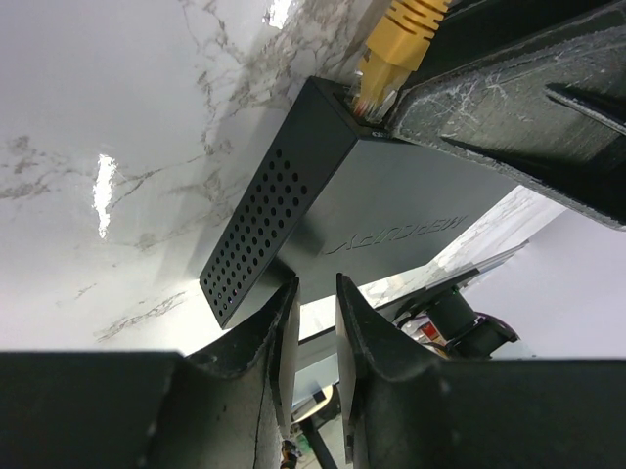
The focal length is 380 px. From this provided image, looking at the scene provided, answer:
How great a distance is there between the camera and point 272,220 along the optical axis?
122 mm

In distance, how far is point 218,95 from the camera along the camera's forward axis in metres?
0.09

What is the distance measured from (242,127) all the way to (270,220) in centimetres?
3.1

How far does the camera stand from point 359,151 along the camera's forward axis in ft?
0.32

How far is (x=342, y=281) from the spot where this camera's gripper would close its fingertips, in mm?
17

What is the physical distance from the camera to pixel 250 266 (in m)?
0.13

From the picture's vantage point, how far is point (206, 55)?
0.08 meters

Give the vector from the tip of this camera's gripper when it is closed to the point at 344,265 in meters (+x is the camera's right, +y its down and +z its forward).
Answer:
(0.013, -0.006, 0.017)

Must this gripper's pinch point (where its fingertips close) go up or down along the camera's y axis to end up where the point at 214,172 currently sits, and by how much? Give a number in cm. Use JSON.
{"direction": "up", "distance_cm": 3.8}

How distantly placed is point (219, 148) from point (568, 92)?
0.295 ft

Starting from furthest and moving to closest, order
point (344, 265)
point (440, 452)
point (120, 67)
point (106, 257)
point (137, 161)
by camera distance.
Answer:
point (344, 265), point (106, 257), point (137, 161), point (120, 67), point (440, 452)

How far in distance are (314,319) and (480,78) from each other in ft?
0.91

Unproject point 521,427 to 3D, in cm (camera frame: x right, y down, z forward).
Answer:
(1.6, 1.5, 3.0)

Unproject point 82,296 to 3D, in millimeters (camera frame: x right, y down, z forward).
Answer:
(-81, 21, 129)

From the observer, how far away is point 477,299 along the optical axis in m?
0.90

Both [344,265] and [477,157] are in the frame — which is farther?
[344,265]

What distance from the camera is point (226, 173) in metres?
0.12

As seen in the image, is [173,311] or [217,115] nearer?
[217,115]

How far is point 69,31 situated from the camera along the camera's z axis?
0.07 m

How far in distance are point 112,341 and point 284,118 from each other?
128 mm

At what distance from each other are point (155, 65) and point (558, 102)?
0.09m

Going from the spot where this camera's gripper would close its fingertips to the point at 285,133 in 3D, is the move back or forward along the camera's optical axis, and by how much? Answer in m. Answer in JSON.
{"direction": "back", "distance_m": 0.038}

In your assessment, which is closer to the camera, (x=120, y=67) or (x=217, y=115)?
(x=120, y=67)

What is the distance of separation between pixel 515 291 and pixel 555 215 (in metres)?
0.24

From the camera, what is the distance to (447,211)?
7.10 inches

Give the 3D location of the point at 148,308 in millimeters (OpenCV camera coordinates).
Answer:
(-72, 30, 160)

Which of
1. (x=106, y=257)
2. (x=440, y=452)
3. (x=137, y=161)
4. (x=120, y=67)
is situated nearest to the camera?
(x=440, y=452)
